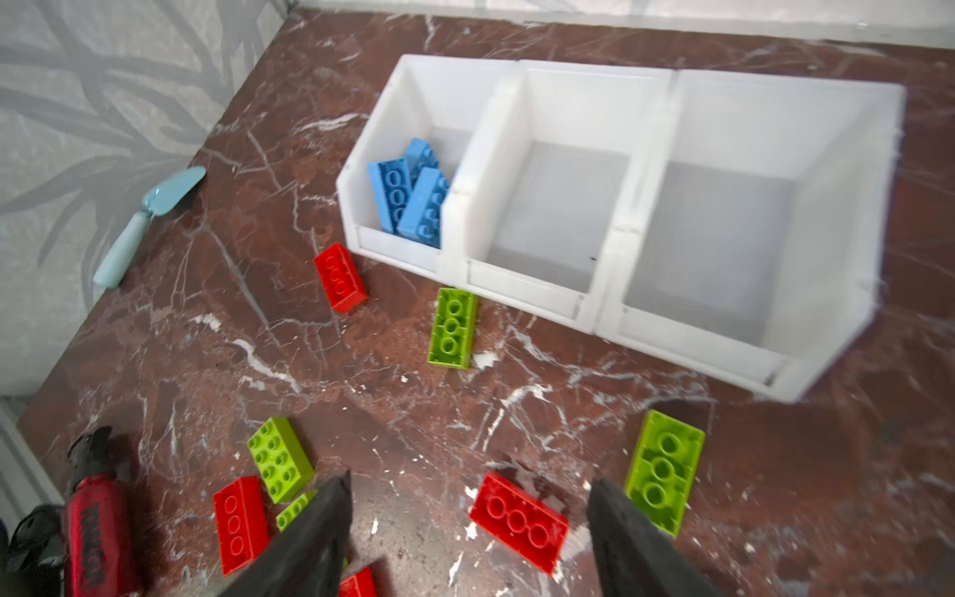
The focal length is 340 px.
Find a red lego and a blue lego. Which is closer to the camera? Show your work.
Red lego: pixel (522, 523), depth: about 23.7 cm
Blue lego: pixel (419, 227), depth: about 30.3 cm
Comparison: 23.7 < 30.3
Closer to the camera: red lego
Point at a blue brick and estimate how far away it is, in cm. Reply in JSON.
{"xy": [389, 172], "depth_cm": 30.7}
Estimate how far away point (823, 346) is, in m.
0.185
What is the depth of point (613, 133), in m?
0.298
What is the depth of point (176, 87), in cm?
53.1
